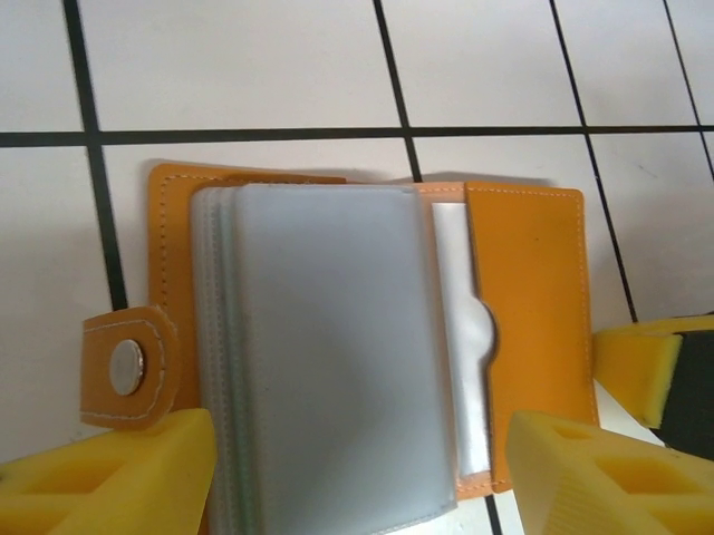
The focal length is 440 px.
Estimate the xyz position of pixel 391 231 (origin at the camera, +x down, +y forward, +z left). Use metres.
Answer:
(-0.012, 0.133, -0.011)

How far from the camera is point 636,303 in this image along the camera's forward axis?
198mm

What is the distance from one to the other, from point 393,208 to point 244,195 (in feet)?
0.147

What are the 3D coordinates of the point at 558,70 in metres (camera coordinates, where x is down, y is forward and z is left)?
(-0.092, 0.202, -0.094)

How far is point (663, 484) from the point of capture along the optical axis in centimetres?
6.9

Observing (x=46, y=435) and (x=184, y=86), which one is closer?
(x=46, y=435)

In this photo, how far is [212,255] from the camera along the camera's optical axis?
11.2 centimetres

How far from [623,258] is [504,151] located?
0.078m

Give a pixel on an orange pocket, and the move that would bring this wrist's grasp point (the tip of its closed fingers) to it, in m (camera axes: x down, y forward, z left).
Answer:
[536,323], offset (-0.015, 0.062, -0.063)

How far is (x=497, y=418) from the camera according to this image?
14.4 centimetres

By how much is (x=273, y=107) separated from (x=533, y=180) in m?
0.110

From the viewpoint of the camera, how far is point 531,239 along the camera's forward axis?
0.162 meters

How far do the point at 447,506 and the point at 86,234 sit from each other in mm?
124

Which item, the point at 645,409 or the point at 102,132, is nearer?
the point at 102,132

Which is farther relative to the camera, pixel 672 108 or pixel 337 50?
pixel 672 108

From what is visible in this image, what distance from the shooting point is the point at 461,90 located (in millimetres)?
174

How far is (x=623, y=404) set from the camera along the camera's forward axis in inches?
6.24

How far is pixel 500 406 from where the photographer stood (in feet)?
0.475
